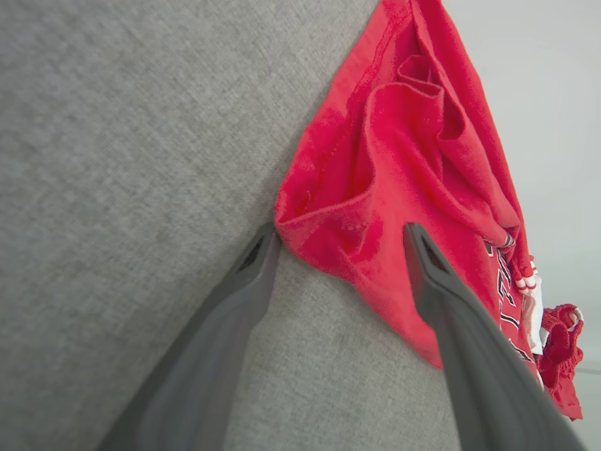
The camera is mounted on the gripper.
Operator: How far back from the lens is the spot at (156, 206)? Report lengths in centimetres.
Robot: Roughly 8 cm.
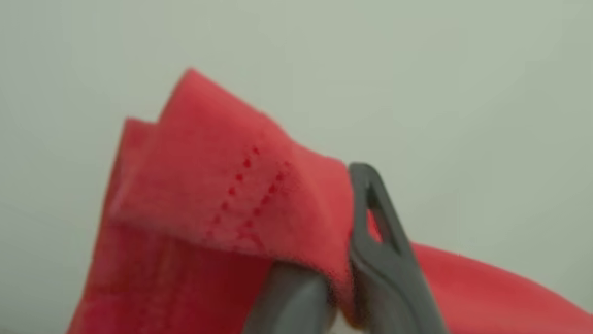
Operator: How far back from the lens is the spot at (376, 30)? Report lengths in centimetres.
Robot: Roughly 55 cm.
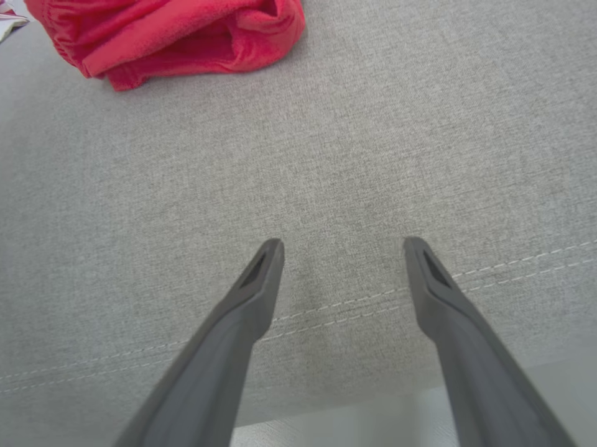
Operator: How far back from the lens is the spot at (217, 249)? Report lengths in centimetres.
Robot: Roughly 15 cm.
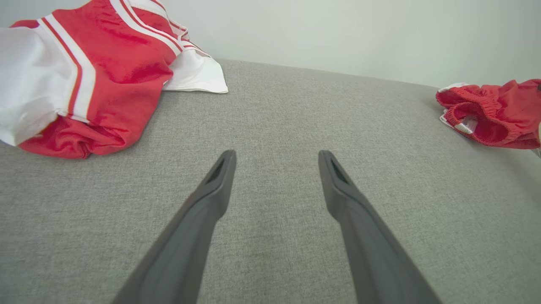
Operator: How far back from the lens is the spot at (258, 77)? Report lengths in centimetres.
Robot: Roughly 30 cm.
